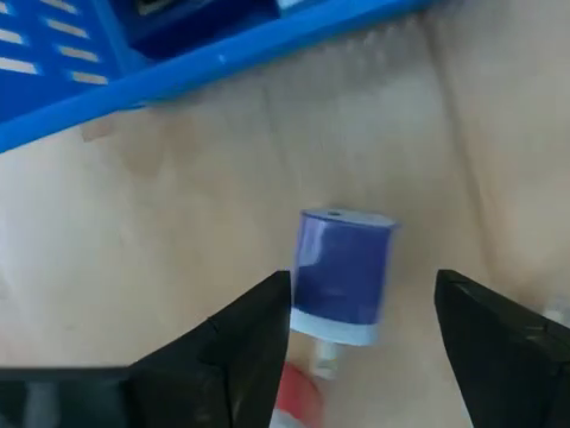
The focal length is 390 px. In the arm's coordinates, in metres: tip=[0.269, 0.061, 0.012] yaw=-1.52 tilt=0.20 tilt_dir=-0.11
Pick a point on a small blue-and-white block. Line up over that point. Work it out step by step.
Small blue-and-white block: at (342, 276)
Going straight down, the gripper lands at: (366, 284)
Error right in the picture ≈ -0.007 m
Error up in the picture ≈ 0.002 m
Picture right, in the arm's axes = (cos(yaw), sin(yaw)) = (cos(-1.52), sin(-1.52)) = (0.051, -0.999)
Picture up, in the arm's axes = (-sin(yaw), cos(yaw)) = (0.999, 0.051)
Move = error right × picture right + error up × picture up = -0.007 × (0.051, -0.999) + 0.002 × (0.999, 0.051) = (0.002, 0.007) m
Target = tip + move = (0.269, 0.061) + (0.002, 0.007) = (0.271, 0.068) m
Length of the move = √(0.002² + 0.007²) = 0.007 m
Lined up already (within 0.02 m)? 0.007 < 0.02, so yes
